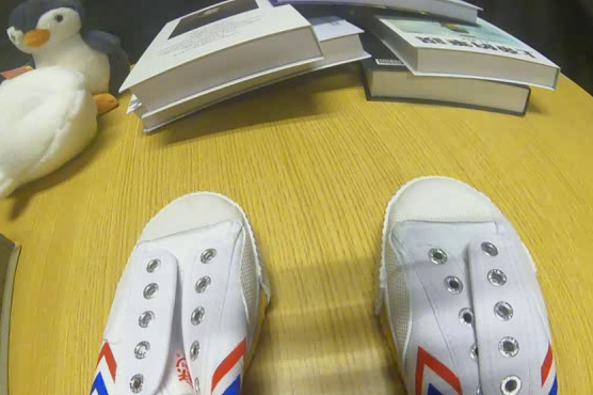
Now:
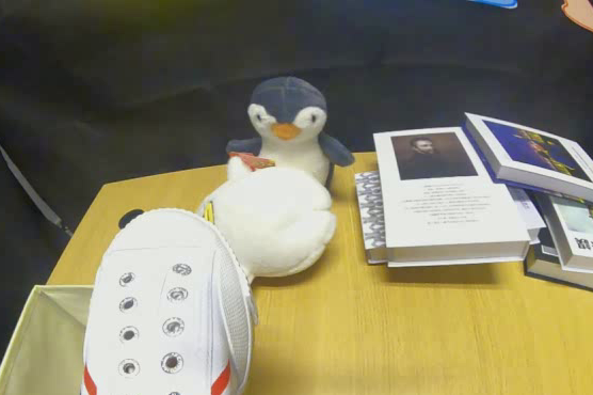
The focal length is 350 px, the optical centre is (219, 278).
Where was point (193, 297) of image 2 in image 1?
moved
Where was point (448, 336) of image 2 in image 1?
[244, 183]
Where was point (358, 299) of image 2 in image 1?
[129, 172]
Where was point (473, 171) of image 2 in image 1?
[253, 7]
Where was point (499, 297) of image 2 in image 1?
[327, 125]
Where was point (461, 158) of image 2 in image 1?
[246, 6]
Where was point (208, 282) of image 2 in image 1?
moved
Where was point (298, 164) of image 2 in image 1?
[59, 63]
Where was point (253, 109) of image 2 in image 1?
[9, 32]
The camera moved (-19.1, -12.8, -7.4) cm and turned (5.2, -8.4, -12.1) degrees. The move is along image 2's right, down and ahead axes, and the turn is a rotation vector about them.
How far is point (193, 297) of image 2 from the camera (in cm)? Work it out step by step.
Match in image 1: it moved, so can't triangulate
Depth ≈ 15.0 cm
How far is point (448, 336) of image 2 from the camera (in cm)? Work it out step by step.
Match in image 1: (244, 183)
Lens distortion: too large to triangulate
Depth ≈ 33.7 cm
